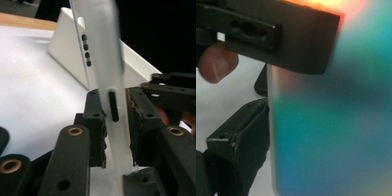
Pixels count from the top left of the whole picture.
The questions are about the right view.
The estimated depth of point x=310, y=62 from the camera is 0.072 m.
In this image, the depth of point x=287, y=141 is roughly 0.081 m.
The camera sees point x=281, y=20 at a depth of 0.070 m.
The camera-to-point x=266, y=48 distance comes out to 0.074 m.
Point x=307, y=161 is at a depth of 0.082 m.
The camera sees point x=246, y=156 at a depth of 0.074 m.
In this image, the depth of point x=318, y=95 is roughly 0.083 m.
